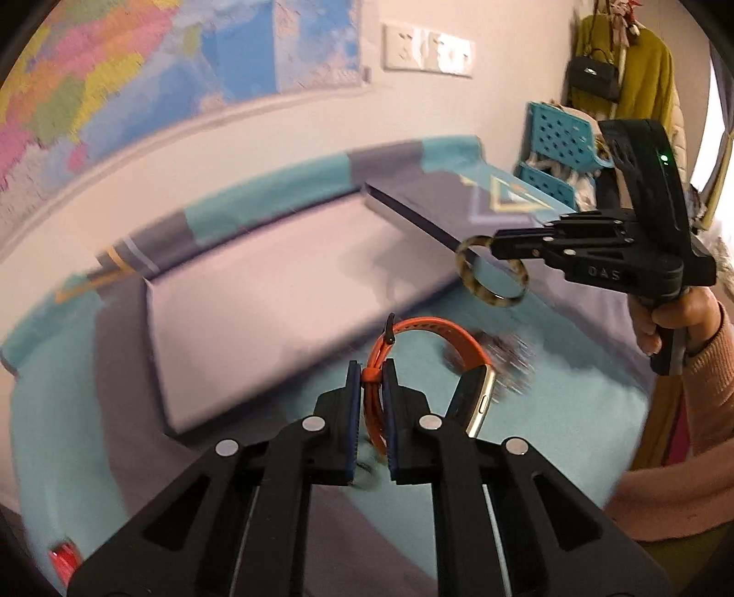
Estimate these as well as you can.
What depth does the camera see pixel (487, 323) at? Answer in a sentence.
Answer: Measured from the camera, pixel (487, 323) is 9 inches away.
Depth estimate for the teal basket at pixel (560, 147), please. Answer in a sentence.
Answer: The range from the camera to the teal basket at pixel (560, 147) is 24 inches.
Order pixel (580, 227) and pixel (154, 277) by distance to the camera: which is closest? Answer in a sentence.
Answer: When pixel (580, 227) and pixel (154, 277) are compared by distance to the camera, the closer is pixel (580, 227).
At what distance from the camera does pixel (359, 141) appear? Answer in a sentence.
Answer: The distance between the lens and pixel (359, 141) is 16 inches.
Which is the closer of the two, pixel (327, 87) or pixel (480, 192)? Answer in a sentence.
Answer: Of pixel (327, 87) and pixel (480, 192), the camera is closer to pixel (327, 87).
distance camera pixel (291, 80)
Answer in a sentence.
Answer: The range from the camera to pixel (291, 80) is 11 inches.
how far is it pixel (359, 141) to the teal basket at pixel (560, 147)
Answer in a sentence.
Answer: A string stretched from pixel (359, 141) to the teal basket at pixel (560, 147) would measure 26 inches.
